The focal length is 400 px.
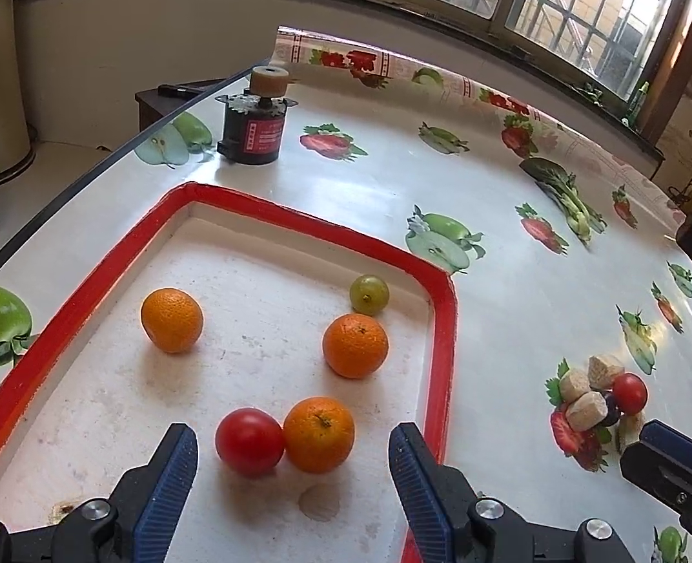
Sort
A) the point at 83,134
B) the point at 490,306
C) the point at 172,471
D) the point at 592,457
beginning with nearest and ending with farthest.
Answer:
1. the point at 172,471
2. the point at 592,457
3. the point at 490,306
4. the point at 83,134

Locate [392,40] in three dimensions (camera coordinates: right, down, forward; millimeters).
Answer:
(181, -819, 1171)

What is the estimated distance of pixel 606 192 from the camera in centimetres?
63.2

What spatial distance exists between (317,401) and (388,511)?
69mm

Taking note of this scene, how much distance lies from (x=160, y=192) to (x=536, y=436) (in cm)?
34.1

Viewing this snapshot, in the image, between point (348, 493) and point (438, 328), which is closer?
point (348, 493)

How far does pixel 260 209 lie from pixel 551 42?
1544 mm

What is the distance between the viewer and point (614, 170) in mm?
614

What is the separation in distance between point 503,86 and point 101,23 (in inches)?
61.36

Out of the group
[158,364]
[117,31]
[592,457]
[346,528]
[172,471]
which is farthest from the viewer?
[117,31]

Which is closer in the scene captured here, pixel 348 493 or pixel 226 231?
pixel 348 493

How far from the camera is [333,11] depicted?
1.128 metres

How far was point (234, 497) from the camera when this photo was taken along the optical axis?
0.522 ft

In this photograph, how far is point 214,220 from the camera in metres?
0.283

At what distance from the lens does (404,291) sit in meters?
0.287

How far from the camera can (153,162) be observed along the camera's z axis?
0.307 metres

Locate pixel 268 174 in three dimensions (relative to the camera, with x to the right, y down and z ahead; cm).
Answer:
(-7.0, -10.1, 35.8)

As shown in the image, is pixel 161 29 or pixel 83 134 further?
pixel 83 134

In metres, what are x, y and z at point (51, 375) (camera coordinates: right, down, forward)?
(-0.152, 0.045, 0.161)

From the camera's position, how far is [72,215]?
0.757ft

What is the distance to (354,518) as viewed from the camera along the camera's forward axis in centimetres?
16.8

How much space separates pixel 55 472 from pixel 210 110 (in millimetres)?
369

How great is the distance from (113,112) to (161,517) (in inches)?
74.92
